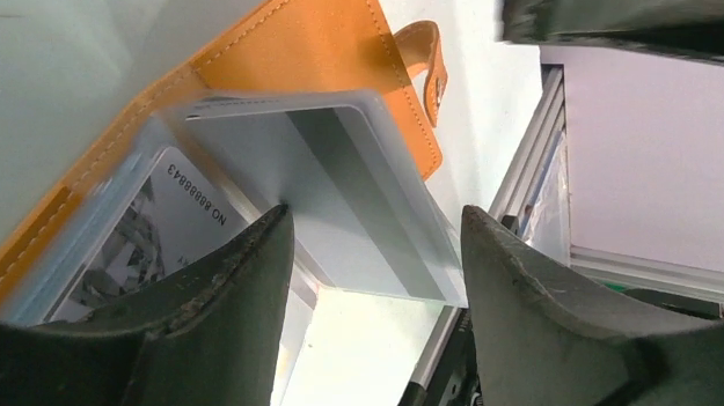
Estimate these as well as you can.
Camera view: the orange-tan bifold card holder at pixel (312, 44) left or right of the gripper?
left
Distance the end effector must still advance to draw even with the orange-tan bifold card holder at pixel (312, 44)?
3.6 centimeters
